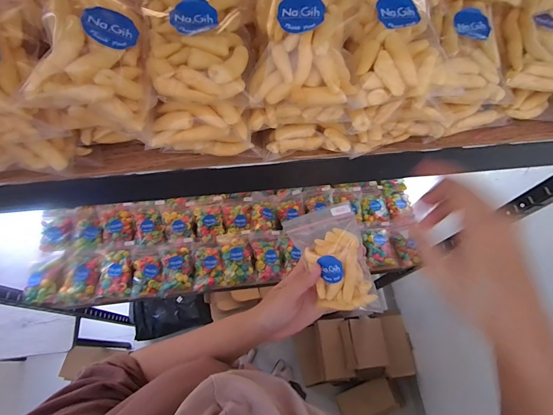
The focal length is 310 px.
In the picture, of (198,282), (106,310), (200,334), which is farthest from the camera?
(106,310)

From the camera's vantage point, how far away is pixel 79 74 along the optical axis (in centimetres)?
17.4

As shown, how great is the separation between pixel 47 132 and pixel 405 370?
1394 mm

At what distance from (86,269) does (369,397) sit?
1.090 m

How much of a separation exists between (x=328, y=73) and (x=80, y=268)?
695 millimetres

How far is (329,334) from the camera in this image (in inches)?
48.39

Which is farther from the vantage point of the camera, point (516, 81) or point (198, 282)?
point (198, 282)

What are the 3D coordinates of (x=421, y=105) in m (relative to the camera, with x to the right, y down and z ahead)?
(0.102, -0.072, 0.220)

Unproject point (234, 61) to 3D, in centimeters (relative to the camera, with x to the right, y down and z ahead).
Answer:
(-2.6, -9.1, 19.6)

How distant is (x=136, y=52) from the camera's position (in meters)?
0.186

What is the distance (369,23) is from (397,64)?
3.4cm

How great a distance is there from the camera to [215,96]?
19.6 cm

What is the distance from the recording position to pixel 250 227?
73.6cm

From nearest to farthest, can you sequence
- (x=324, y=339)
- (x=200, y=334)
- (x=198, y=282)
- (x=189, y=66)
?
1. (x=189, y=66)
2. (x=200, y=334)
3. (x=198, y=282)
4. (x=324, y=339)

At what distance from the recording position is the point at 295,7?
0.188 m

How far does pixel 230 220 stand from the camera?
0.746 meters

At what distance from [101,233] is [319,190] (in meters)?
0.524

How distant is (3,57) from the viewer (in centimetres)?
18.4

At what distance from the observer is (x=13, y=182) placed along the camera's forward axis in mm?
236

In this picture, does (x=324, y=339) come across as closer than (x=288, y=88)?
No

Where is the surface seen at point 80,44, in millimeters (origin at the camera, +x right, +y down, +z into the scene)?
(-108, -90, 172)

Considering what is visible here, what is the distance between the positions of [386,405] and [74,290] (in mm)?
1153
